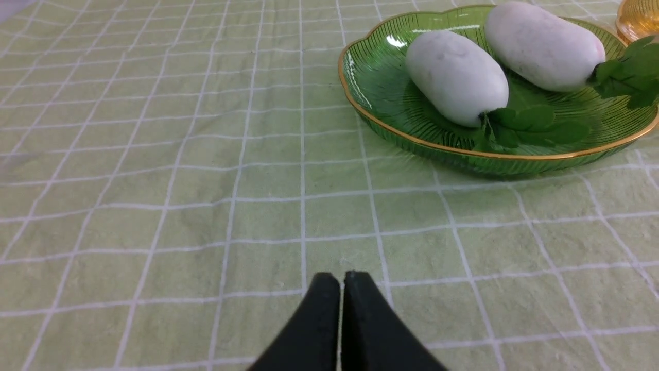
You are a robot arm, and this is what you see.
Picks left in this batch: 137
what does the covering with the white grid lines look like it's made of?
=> woven fabric
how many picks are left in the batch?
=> There are 137 picks left in the batch.
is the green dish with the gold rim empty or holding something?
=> holding something
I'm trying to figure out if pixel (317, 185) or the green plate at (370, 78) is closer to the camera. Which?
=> Pixel (317, 185)
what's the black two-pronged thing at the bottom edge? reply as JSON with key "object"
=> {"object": "gripper"}
